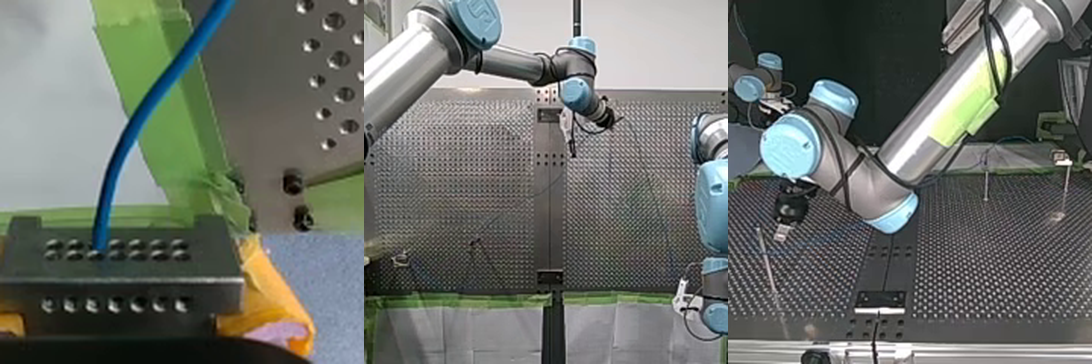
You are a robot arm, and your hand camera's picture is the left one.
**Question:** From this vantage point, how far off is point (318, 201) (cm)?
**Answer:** About 37.8 centimetres.

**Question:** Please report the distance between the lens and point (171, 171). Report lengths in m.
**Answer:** About 0.383 metres.

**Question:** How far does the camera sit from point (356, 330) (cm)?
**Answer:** About 48.7 centimetres.

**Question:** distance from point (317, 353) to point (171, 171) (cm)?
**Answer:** About 20.4 centimetres.

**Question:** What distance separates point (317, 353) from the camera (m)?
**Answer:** About 0.508 metres.

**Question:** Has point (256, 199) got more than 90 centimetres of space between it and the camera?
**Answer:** No.

